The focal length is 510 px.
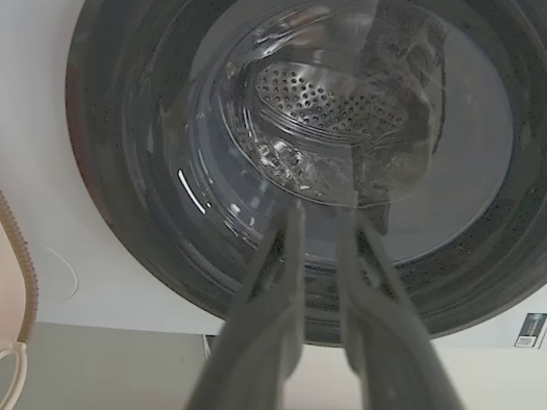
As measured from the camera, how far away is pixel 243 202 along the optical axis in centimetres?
56.4

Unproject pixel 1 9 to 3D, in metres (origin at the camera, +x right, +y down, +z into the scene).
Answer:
(-0.245, -0.176, 0.461)

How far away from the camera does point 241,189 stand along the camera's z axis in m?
0.558

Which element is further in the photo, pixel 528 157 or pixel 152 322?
pixel 152 322

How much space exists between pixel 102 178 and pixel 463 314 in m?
0.396

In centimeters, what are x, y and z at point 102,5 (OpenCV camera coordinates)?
(-13.7, -16.1, 40.6)

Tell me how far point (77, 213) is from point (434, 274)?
412 mm

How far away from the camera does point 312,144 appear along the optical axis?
0.533 m

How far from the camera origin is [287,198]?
1.868ft

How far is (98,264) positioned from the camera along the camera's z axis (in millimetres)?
677

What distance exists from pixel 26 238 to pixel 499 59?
583 mm

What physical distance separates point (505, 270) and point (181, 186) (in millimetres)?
341

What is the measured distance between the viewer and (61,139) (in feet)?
1.794

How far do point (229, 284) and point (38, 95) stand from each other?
0.909ft

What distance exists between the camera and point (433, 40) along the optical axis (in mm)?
420

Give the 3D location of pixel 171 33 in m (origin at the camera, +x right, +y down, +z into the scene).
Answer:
(-0.087, -0.145, 0.427)

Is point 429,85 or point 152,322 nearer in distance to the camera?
point 429,85

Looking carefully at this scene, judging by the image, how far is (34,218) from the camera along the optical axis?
25.17 inches

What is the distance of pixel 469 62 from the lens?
0.424 meters

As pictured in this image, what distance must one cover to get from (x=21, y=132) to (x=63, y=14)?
158 millimetres
